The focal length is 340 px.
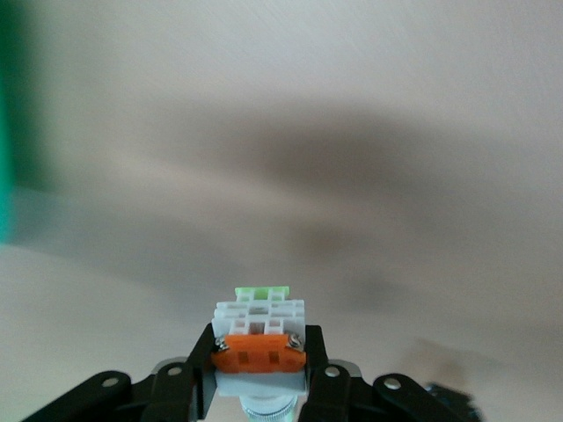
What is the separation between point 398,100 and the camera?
15.6 cm

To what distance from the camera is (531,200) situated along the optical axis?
174mm

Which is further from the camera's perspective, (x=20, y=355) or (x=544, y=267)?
(x=20, y=355)

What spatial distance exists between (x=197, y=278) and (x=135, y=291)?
4.5cm

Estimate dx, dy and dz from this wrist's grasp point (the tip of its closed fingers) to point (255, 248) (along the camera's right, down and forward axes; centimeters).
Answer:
(-0.6, -4.3, 3.6)

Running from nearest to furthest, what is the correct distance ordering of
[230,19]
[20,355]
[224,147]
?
[230,19] < [224,147] < [20,355]

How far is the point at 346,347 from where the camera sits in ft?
0.76

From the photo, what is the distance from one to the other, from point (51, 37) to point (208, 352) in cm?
15.7

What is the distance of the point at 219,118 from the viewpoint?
0.17 m

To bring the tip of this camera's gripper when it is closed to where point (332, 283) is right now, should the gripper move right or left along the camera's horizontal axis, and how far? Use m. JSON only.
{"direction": "right", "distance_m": 0.040}

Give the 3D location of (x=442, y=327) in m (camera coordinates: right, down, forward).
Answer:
(0.101, 0.072, 0.217)

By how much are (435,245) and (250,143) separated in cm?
11.7

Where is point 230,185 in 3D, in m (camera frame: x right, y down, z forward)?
(-0.029, -0.016, 0.183)

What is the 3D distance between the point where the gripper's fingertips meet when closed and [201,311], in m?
0.08

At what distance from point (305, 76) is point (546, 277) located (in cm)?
17.7

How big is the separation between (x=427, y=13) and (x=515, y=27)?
3.7 cm

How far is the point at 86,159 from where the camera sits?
18.1cm

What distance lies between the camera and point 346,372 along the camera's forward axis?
0.12 meters

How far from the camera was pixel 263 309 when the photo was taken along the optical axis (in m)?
0.14

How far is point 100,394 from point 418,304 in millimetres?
176

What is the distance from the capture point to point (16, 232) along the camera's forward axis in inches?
8.11

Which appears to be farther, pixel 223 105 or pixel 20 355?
pixel 20 355

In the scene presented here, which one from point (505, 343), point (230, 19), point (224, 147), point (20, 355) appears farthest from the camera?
point (20, 355)

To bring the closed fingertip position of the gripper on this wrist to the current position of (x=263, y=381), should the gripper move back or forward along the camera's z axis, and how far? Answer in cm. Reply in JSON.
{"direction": "back", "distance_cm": 3.0}

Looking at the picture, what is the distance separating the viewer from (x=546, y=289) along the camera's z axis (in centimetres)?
19.8

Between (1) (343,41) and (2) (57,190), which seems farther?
(2) (57,190)

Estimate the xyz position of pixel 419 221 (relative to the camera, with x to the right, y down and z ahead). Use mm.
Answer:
(73, 3, 184)
